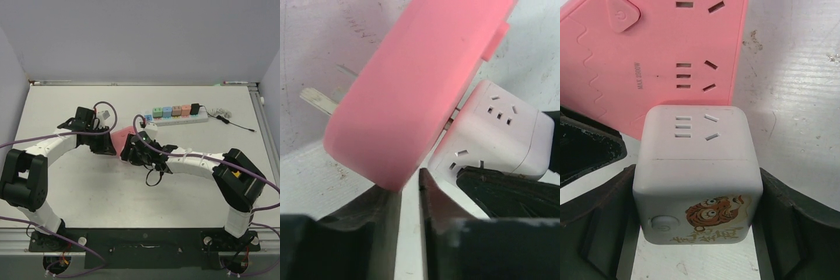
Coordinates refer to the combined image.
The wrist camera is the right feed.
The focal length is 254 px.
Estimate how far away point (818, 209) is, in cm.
8.2
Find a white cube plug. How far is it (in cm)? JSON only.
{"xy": [698, 168], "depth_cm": 10.8}
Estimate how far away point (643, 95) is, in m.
0.141
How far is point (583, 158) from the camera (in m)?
0.142
